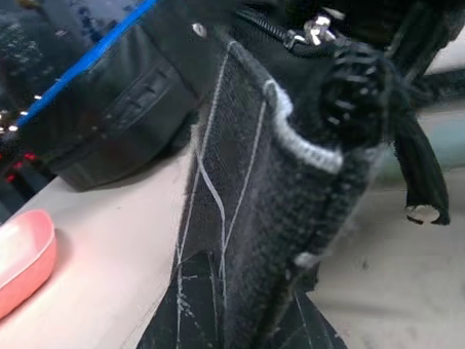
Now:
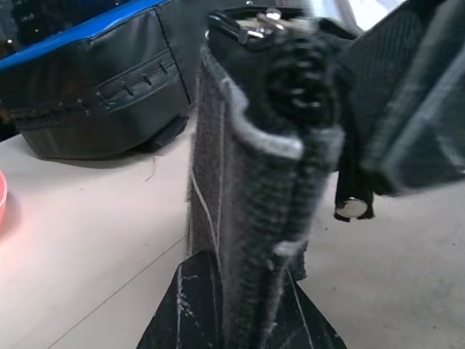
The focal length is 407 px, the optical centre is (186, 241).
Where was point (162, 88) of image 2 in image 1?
[166, 93]
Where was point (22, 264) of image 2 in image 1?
[81, 287]
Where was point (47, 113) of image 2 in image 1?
[72, 148]
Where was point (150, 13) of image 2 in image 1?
[135, 27]
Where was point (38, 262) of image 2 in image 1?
[94, 281]
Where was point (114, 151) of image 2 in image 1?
[140, 164]
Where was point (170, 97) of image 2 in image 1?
[178, 98]
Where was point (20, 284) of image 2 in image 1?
[82, 305]
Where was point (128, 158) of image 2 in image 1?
[155, 167]
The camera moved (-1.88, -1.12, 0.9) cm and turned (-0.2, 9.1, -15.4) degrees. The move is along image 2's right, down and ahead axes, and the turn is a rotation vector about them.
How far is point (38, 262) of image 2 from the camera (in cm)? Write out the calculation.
In image 1: (94, 281)
Lens distortion: small
Without the rotation = (94, 281) rotated by (0.2, -9.1, 15.4) degrees = (16, 245)
Shift in x = 16 - 38 = -22 px
Pixels from centre = 16 - 186 = -170 px
Depth = (focal length * move right - pixels from centre * move ahead) / shift = (407 * (-1.88) - (-170) * 0.9) / (-22) = (-765.16 - (-153)) / (-22) = -612.16 / (-22) = 27.8 cm
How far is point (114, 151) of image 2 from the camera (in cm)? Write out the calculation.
In image 1: (140, 164)
Lens distortion: small
Without the rotation = (140, 164) rotated by (0.2, -9.1, 15.4) degrees = (97, 142)
Shift in x = 97 - 114 = -17 px
Pixels from centre = 97 - 186 = -89 px
Depth = (focal length * move right - pixels from centre * move ahead) / shift = (407 * (-1.88) - (-89) * 0.9) / (-17) = (-765.16 - (-80.1)) / (-17) = -685.06 / (-17) = 40.3 cm
